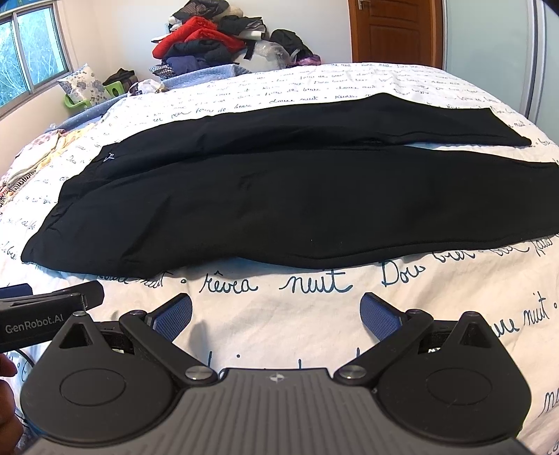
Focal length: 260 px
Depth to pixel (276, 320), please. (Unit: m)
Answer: 0.141 meters.
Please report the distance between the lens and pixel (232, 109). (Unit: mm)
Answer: 453 millimeters.
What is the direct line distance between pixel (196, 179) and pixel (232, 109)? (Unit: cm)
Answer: 26.0 centimeters.
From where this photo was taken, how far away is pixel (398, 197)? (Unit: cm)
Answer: 19.9 centimeters.
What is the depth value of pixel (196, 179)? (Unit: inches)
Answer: 10.5 inches.
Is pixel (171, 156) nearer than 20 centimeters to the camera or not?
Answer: No.
